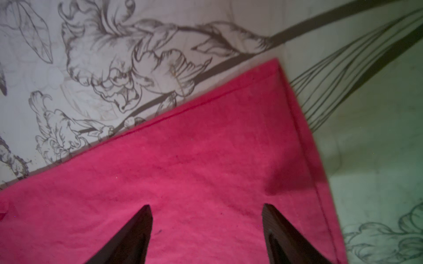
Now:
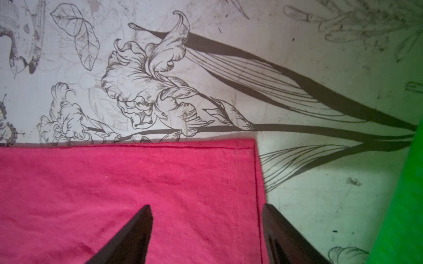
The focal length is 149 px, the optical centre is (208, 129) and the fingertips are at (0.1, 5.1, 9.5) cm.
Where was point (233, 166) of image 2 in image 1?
[256, 110]
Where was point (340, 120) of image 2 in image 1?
out of view
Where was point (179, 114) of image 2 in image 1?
[165, 70]
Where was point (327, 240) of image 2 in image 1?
out of view
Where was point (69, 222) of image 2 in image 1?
[105, 232]
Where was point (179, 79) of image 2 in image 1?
[148, 21]
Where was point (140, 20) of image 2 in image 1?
out of view
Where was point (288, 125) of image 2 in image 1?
[327, 14]
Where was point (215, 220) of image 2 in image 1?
[251, 189]
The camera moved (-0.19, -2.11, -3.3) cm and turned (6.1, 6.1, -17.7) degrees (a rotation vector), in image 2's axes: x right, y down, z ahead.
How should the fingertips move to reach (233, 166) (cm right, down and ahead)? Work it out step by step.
Same point in image 1: (256, 110)
Lens distortion: small, but non-square pixels can throw off triangulation
Depth ~ 12.3 cm
Right of the camera ~ 2.1 cm
Down from the camera ~ 2.8 cm
From the fingertips = (right, down, depth) - fingertips = (2.1, 2.8, 12.3) - (0.1, 5.1, 9.5) = (2.0, -2.3, 2.8) cm
Between the fingers? no
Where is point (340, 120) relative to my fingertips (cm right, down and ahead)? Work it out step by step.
Same point in image 1: out of view, so can't triangulate
Depth ~ 10.1 cm
Right of the camera = (x - centre x) * depth / focal length = (340 - 208) * 10.1 / 149 = 8.9 cm
Down from the camera = (y - centre y) * depth / focal length = (120 - 129) * 10.1 / 149 = -0.6 cm
From the fingertips = (right, down, depth) - fingertips = (8.9, -0.6, 10.1) - (0.1, 5.1, 9.5) = (8.8, -5.7, 0.6) cm
Between the fingers? no
